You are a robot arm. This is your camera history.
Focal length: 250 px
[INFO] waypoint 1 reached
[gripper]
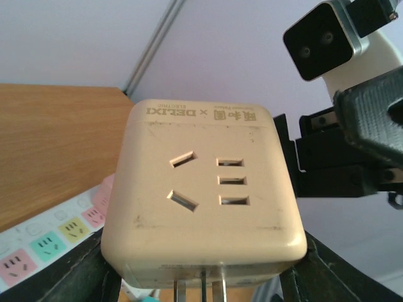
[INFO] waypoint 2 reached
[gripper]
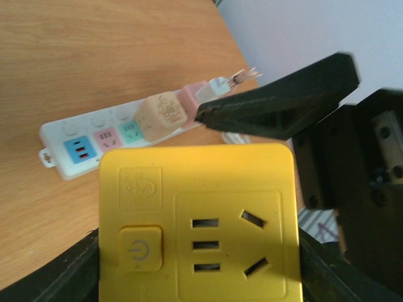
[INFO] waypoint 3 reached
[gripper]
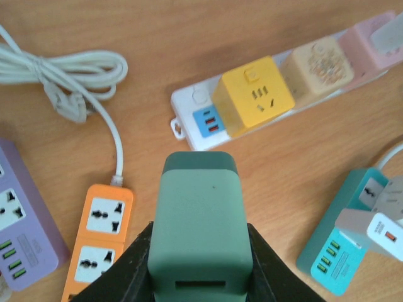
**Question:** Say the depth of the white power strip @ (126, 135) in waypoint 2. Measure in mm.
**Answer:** ~385 millimetres.

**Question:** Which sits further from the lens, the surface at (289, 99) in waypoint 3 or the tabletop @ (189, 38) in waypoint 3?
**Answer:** The tabletop @ (189, 38) in waypoint 3.

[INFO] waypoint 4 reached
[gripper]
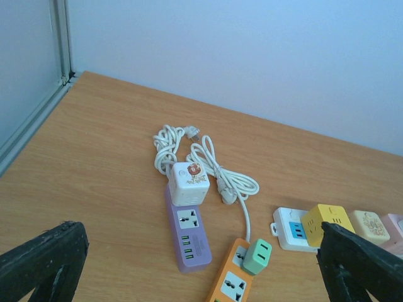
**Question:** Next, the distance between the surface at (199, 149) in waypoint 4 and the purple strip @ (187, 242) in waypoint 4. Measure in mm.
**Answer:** ~209 millimetres.

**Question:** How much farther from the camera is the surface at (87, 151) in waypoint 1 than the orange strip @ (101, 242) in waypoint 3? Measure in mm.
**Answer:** 293 millimetres.

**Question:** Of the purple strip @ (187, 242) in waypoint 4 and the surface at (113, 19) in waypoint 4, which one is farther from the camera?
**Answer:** The surface at (113, 19) in waypoint 4.

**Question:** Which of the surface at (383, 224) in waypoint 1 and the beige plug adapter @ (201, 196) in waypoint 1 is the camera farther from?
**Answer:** The surface at (383, 224) in waypoint 1.

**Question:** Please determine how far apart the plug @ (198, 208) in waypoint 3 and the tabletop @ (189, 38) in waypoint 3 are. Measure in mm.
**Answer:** ~321 millimetres.

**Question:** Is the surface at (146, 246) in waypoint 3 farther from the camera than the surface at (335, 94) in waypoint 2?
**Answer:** No.

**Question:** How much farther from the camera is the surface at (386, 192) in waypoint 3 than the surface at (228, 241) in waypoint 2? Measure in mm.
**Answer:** 221 millimetres.

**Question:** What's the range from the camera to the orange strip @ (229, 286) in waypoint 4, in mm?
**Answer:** ~371 millimetres.

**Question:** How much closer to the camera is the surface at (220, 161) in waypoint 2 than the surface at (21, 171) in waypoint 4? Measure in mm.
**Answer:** 354 millimetres.

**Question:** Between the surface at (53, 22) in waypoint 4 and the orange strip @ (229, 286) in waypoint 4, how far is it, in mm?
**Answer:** ~662 millimetres.

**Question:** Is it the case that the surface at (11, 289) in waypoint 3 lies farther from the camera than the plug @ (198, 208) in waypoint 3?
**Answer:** Yes.

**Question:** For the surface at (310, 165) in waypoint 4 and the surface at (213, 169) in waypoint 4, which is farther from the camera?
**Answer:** The surface at (310, 165) in waypoint 4.

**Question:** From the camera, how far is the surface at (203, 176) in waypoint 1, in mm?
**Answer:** ~72 millimetres.

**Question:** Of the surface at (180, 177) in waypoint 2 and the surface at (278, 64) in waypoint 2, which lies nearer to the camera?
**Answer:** The surface at (180, 177) in waypoint 2.

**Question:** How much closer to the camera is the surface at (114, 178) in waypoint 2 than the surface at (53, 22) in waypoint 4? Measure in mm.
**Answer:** 490 millimetres.

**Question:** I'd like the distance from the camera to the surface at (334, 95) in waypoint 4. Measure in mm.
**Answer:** ~695 millimetres.

